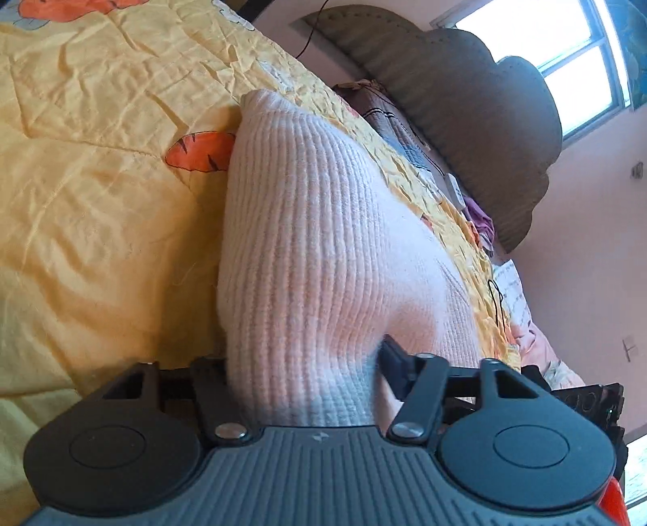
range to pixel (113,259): 0.112 m
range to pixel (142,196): 0.137 m
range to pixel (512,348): 0.633 m
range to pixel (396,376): 0.105 m
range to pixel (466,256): 0.627 m
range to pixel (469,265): 0.612 m
